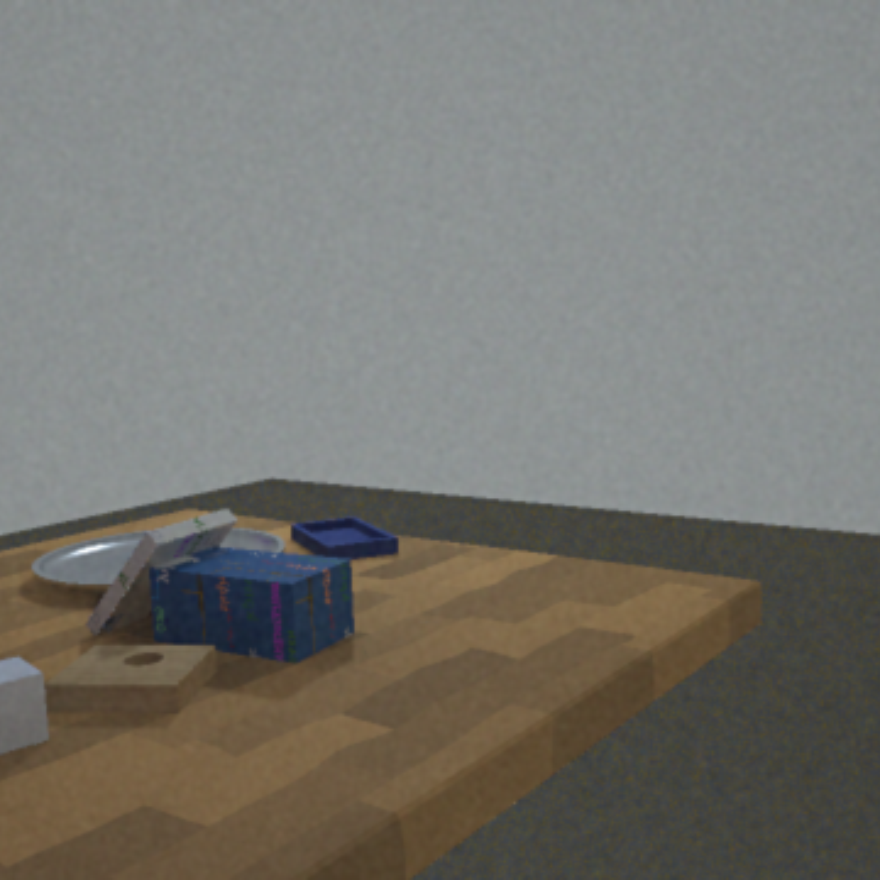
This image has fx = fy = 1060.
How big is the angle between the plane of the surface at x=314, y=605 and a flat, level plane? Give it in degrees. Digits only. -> 90
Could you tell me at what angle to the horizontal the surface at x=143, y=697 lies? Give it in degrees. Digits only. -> 87
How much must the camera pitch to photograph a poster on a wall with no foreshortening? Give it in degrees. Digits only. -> 7
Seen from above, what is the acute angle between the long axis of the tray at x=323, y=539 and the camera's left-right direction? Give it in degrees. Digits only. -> 65
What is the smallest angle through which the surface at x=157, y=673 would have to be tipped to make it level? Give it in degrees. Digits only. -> 5
